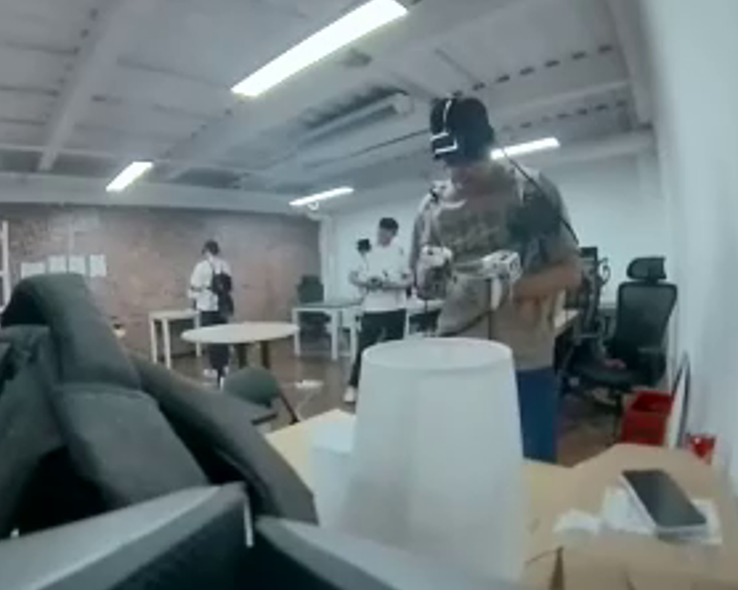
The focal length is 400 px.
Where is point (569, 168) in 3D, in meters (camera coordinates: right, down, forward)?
(2.400, -1.440, 4.639)

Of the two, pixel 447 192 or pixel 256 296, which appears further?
pixel 256 296

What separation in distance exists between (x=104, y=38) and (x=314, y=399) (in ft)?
10.664

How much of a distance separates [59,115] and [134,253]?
2002mm

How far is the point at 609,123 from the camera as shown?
4.274 m

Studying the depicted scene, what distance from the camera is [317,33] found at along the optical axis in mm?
1789

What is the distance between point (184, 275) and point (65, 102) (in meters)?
2.610

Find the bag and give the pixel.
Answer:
(86,415)

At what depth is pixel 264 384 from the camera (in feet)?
5.611

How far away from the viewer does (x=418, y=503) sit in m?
0.259

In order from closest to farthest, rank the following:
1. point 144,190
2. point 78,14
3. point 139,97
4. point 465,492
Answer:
1. point 465,492
2. point 78,14
3. point 139,97
4. point 144,190

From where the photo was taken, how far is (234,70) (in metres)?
2.950

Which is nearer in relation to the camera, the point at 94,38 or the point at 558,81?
the point at 94,38

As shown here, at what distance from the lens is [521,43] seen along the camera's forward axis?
3.139 meters

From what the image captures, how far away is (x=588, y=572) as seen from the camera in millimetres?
365

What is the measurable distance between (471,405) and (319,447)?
297mm

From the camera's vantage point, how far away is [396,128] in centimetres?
405.8

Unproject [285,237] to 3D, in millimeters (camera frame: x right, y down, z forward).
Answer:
(-1169, -822, 5603)
